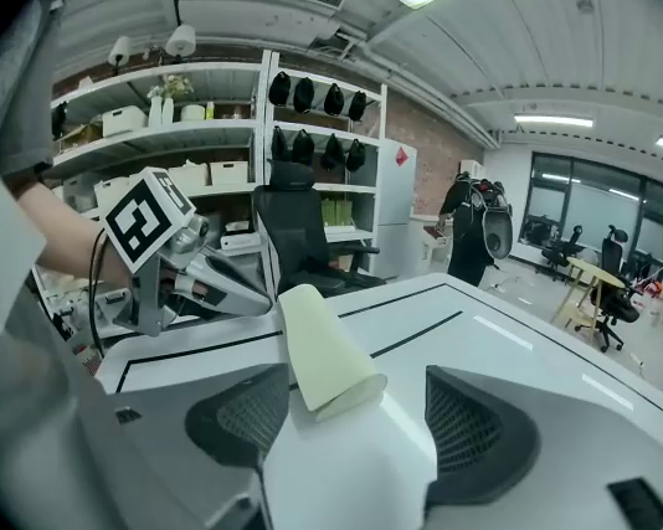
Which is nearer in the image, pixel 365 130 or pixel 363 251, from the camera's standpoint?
pixel 363 251

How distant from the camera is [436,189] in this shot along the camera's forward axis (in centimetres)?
282.7

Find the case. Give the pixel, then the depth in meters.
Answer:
[320, 358], 0.142 meters

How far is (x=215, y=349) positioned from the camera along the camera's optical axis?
0.18m

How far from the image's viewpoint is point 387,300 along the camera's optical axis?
0.28m

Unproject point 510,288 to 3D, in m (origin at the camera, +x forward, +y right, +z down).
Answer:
(1.838, 2.390, 0.296)

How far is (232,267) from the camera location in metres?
0.23

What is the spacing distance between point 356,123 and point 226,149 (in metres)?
1.45

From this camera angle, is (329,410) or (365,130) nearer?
(329,410)

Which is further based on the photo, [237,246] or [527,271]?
[527,271]

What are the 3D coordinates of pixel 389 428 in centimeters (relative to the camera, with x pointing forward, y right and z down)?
(10.5, 3.9, 12.0)

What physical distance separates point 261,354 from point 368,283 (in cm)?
94.0

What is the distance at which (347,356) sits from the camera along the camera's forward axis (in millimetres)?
140

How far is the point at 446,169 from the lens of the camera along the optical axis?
9.154 feet

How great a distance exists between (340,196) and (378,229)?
1.828 feet

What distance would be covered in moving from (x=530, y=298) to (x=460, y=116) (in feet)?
9.76

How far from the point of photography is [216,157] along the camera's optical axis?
1503 millimetres

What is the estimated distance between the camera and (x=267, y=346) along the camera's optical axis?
0.626ft
